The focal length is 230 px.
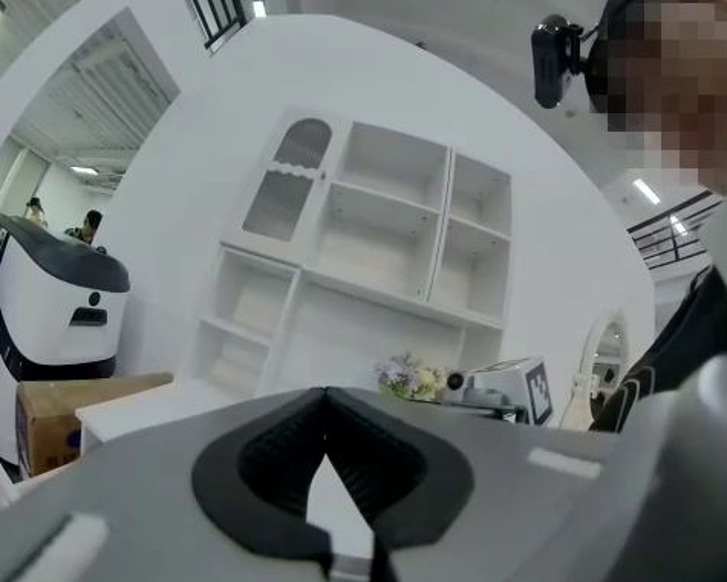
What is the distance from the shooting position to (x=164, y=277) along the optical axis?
2.809 ft

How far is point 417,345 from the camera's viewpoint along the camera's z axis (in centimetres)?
93.5

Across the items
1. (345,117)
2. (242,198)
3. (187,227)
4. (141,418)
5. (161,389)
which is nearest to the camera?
(141,418)

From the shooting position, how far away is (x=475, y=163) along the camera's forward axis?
0.846 metres

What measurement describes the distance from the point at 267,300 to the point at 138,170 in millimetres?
1271

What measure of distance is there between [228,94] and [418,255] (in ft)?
5.236

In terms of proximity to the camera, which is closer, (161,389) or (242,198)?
(161,389)

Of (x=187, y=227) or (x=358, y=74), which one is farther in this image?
(x=358, y=74)

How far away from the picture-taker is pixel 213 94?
3.463 feet

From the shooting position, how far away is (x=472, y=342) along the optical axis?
2.926 feet

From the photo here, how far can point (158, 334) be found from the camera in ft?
2.675

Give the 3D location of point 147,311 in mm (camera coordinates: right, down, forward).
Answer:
(-1024, 118, 823)

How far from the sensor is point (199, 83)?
1071mm

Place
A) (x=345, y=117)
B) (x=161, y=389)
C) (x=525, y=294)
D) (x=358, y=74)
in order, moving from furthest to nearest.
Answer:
(x=358, y=74) > (x=525, y=294) > (x=345, y=117) > (x=161, y=389)

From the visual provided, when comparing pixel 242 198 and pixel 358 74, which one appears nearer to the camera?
pixel 242 198

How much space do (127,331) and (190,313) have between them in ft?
1.361

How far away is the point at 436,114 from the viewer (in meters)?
1.158

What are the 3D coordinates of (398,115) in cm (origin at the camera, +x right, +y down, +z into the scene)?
(23.2, -98.8, 112.2)

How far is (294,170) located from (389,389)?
812 millimetres

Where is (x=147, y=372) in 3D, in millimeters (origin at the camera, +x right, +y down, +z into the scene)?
(-992, 413, 778)

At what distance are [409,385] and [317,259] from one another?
0.581m

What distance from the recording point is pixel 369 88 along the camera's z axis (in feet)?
3.765

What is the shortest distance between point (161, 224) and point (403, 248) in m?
1.220
